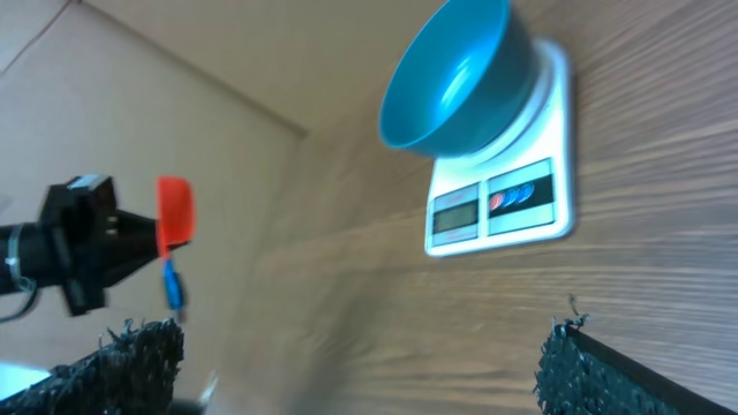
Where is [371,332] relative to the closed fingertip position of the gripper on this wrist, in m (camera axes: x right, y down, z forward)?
(0.007, 0.113, 0.342)

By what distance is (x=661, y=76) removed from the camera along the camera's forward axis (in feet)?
0.880

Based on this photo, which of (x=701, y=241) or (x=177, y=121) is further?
(x=177, y=121)

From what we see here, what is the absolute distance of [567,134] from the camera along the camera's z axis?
0.295 meters

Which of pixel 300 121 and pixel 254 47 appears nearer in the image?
pixel 254 47

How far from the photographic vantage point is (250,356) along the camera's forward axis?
0.738 metres

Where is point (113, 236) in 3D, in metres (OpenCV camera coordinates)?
(-0.208, 0.026, 0.306)

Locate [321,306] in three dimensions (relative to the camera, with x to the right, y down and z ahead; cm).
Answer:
(-6.8, 15.3, 57.3)

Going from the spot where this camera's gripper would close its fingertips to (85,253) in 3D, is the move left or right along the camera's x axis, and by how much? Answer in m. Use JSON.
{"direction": "left", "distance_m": 0.221}

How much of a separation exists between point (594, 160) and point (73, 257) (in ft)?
1.351

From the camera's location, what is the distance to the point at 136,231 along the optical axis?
33.8 cm

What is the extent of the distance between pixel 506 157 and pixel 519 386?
0.185 m

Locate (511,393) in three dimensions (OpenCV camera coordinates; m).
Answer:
(0.104, 0.135, 0.267)

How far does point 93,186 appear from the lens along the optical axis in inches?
14.13

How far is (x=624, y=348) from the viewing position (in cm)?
22.1

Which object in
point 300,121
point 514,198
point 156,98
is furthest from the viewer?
point 300,121

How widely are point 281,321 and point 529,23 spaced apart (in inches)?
23.30

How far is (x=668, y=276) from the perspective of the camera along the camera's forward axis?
0.217 metres

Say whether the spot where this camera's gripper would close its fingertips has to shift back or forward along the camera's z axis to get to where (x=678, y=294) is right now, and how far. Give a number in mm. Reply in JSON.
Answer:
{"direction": "forward", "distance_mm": 115}

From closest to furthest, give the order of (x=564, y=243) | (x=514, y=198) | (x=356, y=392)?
(x=564, y=243) < (x=514, y=198) < (x=356, y=392)

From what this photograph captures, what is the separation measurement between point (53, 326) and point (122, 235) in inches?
25.31

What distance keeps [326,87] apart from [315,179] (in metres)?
0.227

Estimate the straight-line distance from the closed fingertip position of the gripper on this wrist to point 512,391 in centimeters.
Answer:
22.4

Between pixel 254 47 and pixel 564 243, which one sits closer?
pixel 564 243

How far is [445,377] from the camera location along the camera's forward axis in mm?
322

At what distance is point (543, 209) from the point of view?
0.287m

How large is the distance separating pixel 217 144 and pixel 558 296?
0.914m
